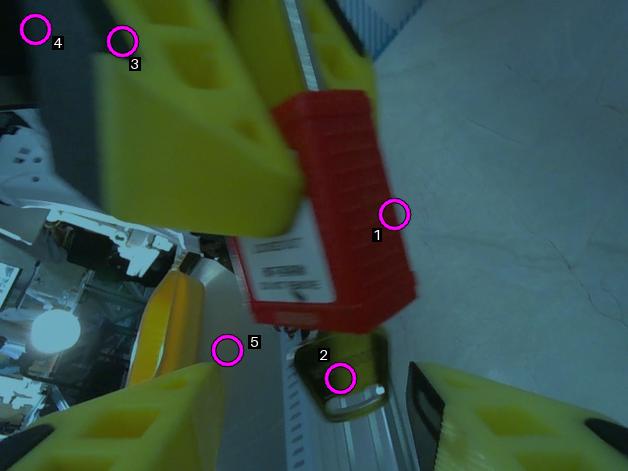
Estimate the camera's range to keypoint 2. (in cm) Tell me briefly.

The camera is 9.1 cm from keypoint 2.

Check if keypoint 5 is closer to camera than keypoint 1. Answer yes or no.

No

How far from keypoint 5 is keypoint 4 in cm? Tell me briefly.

53.6 cm or so.

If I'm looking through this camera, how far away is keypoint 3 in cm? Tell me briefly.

Around 5.9 cm.

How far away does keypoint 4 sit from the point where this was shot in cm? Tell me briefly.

The camera is 7.1 cm from keypoint 4.

